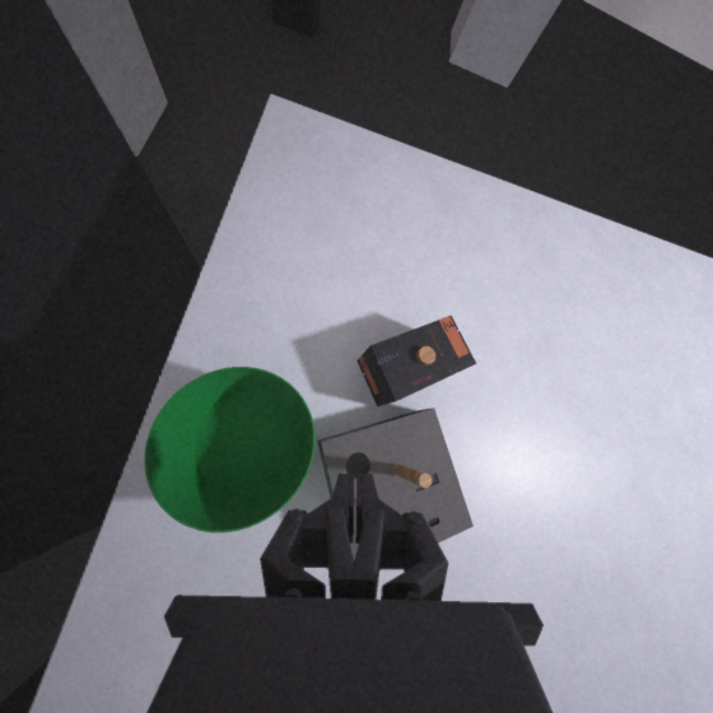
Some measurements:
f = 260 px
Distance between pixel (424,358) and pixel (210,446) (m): 0.208 meters
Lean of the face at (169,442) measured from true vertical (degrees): 7°
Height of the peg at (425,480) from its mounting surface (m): 0.053 meters
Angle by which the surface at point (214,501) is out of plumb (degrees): 9°
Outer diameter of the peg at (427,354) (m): 0.017 meters
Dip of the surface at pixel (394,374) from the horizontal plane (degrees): 0°
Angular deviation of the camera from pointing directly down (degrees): 20°
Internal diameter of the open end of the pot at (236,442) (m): 0.107 meters
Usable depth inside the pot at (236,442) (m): 0.062 meters
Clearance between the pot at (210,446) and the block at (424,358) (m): 0.074 meters
